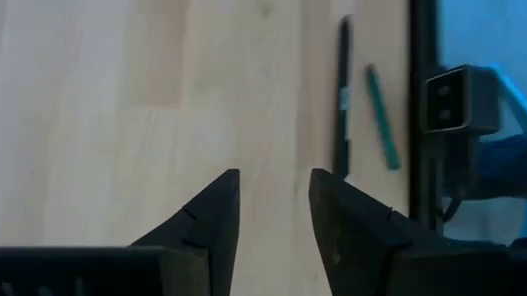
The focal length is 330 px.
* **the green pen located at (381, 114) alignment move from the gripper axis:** Right by 0.102 metres and down by 0.021 metres
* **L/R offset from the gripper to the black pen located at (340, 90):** Right by 0.068 metres
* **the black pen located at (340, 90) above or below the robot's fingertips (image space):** Above
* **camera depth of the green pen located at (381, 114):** 0.267 metres
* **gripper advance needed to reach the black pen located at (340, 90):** 0.165 metres
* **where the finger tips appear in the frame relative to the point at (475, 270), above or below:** Above
